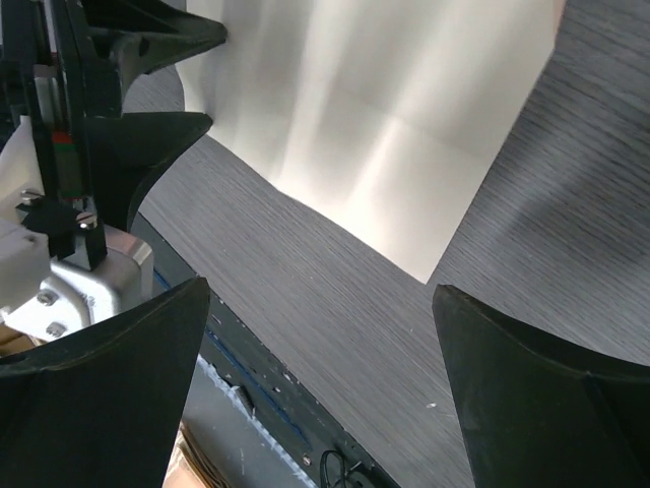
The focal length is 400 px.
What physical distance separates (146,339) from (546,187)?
153mm

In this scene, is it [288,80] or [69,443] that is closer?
[69,443]

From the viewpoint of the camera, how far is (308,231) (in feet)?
0.834

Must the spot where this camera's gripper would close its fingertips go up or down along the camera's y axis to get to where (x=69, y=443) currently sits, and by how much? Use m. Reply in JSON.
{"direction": "down", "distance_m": 0.018}

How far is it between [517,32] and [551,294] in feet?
0.353

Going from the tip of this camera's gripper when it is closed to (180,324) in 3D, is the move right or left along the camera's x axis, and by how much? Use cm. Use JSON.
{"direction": "left", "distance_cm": 4.3}

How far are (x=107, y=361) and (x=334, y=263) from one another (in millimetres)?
176

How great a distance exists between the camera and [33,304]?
0.423 ft

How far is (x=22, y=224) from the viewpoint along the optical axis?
120mm

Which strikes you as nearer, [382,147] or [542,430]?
[542,430]

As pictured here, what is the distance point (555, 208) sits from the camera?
159 millimetres

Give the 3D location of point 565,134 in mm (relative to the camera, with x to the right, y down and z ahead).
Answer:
(89, -41, 147)

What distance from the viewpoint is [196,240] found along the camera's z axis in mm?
347

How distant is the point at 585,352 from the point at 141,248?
0.431 feet

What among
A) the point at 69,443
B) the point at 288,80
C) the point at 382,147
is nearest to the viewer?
the point at 69,443

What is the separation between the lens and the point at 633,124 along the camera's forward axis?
0.134m

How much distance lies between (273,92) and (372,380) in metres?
0.196

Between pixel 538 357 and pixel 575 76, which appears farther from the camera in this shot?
pixel 575 76

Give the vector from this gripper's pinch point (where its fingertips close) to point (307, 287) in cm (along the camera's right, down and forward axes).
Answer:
(-1.1, 1.2, 12.7)

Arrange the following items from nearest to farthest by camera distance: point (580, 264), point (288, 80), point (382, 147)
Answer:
point (580, 264) → point (382, 147) → point (288, 80)

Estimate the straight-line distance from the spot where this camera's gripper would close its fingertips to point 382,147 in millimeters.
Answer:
87

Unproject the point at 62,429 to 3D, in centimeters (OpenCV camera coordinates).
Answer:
(-4.6, 3.3, 6.9)

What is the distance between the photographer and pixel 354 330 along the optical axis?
0.263 metres

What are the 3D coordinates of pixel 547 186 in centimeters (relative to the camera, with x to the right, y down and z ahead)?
(8.8, -2.3, 15.8)

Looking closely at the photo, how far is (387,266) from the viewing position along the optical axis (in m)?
0.225

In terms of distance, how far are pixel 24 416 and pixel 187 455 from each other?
0.530 m

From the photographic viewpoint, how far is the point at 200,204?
32.2 centimetres
